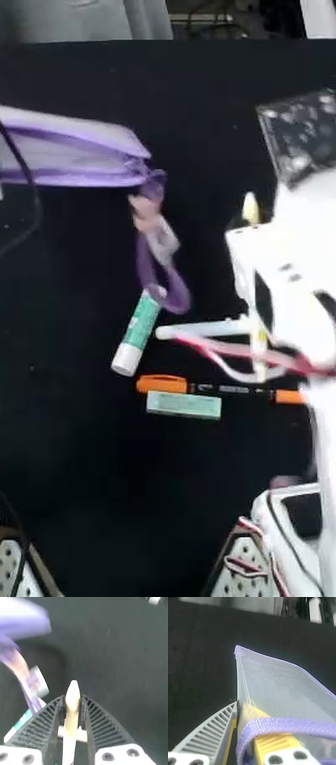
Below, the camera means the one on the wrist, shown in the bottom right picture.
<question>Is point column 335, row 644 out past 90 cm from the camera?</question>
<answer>No.</answer>
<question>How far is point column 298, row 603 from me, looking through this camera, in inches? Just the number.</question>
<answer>50.1</answer>
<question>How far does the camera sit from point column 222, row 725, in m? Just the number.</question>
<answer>0.099</answer>
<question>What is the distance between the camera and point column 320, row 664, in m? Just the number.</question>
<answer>0.355</answer>
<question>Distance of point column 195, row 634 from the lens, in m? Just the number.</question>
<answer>0.342</answer>
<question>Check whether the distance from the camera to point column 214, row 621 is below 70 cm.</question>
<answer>Yes.</answer>
